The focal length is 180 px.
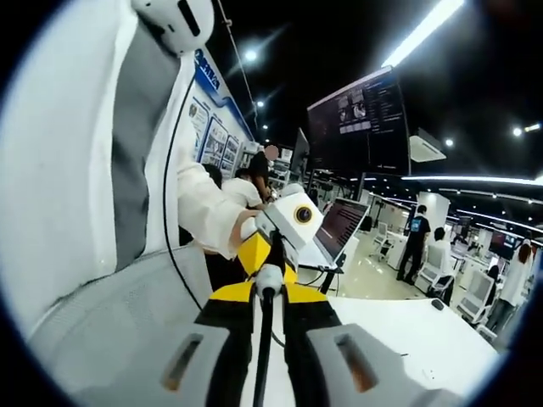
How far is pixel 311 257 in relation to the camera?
634 millimetres

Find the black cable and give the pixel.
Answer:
(261, 349)

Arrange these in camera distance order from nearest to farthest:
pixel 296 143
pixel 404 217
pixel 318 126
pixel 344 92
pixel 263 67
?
1. pixel 344 92
2. pixel 318 126
3. pixel 296 143
4. pixel 263 67
5. pixel 404 217

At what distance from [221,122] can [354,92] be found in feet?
8.96

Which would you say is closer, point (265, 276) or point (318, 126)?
point (265, 276)

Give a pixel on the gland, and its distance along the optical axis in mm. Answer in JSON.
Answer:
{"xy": [269, 275], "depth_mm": 117}

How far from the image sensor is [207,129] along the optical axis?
7.976ft

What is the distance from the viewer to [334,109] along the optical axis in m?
0.68

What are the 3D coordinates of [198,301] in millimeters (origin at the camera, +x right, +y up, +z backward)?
(-142, -190, -291)

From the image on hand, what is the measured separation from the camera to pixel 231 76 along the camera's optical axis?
248.5 cm

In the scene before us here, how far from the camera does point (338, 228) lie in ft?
2.20

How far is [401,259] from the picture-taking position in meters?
3.01

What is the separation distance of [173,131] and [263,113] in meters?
4.36

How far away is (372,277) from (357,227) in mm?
2843

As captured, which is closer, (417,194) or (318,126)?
(318,126)

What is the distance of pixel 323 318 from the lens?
2.70 inches

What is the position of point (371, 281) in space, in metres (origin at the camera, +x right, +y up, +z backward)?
(1.660, -1.297, -2.444)

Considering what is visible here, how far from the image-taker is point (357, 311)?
53.3 cm

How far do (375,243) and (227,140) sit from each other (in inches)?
172.32
